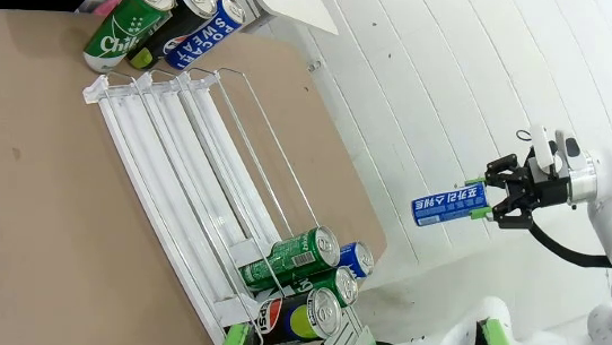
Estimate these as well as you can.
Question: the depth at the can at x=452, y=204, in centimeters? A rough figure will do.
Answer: About 65 cm.

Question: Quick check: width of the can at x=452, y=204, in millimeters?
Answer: About 49 mm.

